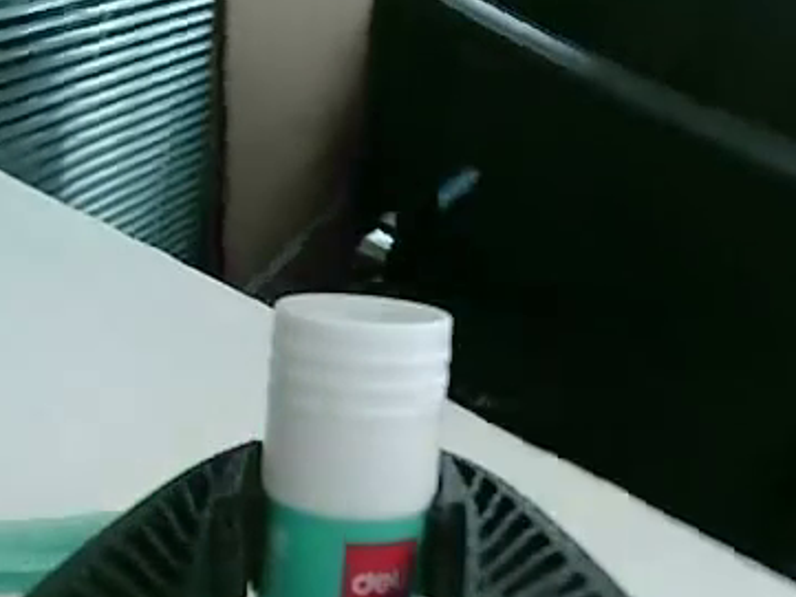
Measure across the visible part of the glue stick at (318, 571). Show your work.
Actual span ~ 1.9 cm
Edge pixels: (264, 567), (413, 580)
Apparent span = sqrt((413 - 264)**2 + (580 - 567)**2) = 150 px
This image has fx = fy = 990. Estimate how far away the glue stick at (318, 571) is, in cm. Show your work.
Distance = focal length * actual span / apparent span = 990 * 1.9 / 150 = 12.5 cm
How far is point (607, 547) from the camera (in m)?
0.542
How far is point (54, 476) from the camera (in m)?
0.483
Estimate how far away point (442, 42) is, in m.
0.756
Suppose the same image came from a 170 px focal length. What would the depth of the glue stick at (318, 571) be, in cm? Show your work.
Distance = focal length * actual span / apparent span = 170 * 1.9 / 150 = 2.2 cm
